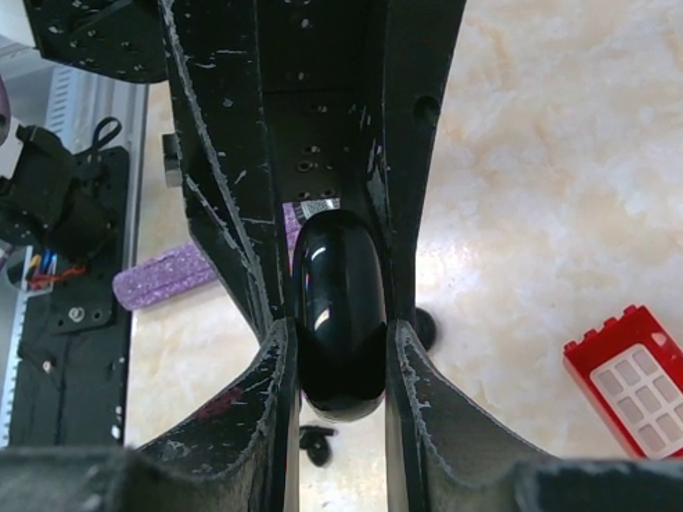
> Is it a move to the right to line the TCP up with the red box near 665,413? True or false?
true
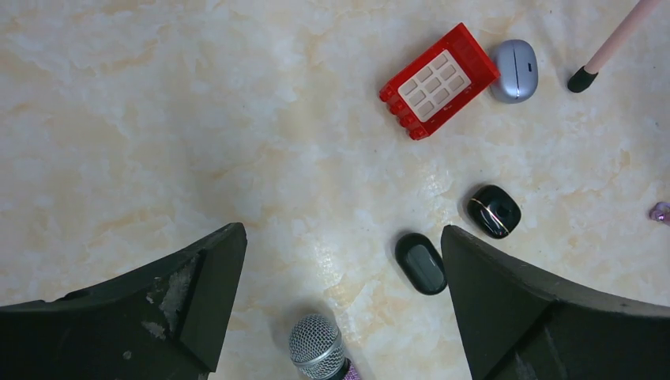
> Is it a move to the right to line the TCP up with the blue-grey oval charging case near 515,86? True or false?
true
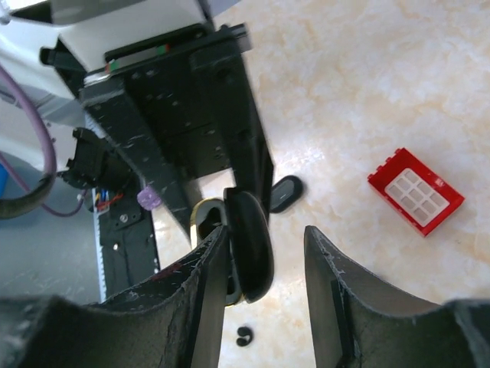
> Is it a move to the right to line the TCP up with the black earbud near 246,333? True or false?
false
